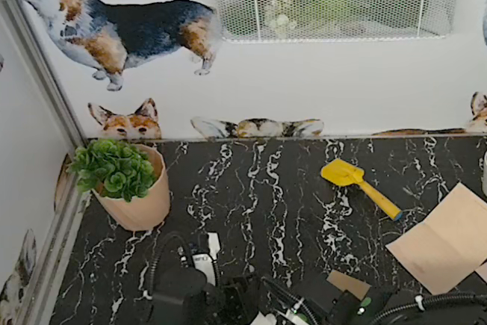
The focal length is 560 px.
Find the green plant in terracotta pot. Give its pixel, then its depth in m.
(128, 181), 0.960 m
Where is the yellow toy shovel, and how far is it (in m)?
(343, 174), 1.151 m
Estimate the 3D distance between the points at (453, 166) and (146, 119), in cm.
68.2
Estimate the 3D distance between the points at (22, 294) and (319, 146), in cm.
65.4
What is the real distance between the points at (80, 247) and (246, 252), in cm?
32.0
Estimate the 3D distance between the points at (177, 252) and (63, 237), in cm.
24.3
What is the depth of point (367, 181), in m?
1.151
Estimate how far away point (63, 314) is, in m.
0.977
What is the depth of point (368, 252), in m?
1.051
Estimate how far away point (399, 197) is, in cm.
113.5
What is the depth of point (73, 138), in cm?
122.7
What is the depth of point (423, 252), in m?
1.064
